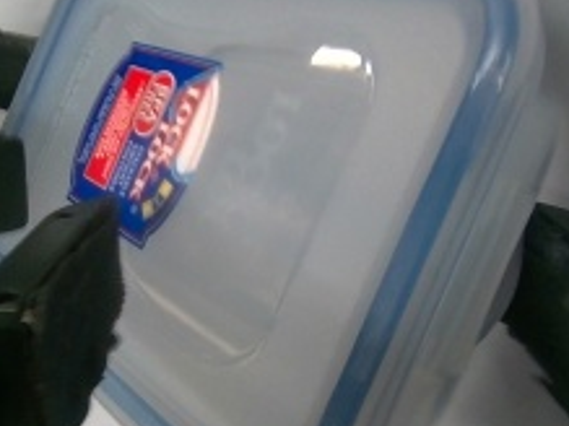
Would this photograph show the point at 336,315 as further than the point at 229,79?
No

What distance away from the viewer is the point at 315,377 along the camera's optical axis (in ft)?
0.26

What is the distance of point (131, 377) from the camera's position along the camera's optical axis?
3.51 inches

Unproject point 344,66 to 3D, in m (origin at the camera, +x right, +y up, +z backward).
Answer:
(0.009, 0.022, -0.084)

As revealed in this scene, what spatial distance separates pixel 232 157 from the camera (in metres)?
0.09

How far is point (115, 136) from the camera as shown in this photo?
0.375 feet

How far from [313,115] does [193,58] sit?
3.6 centimetres

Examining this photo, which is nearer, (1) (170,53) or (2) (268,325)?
(2) (268,325)

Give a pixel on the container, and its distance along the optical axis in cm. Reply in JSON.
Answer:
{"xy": [292, 222], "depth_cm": 8.6}

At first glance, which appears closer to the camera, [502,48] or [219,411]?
[502,48]

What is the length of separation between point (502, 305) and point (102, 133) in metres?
0.08

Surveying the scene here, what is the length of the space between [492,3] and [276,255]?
0.04 meters

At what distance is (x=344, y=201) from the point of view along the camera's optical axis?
0.08 m

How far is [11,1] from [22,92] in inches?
7.07

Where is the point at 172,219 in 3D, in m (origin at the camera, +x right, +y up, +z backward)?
(-0.019, -0.001, -0.094)

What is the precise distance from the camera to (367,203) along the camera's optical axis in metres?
0.08

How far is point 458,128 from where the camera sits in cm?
7.0

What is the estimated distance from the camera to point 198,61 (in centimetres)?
10.5
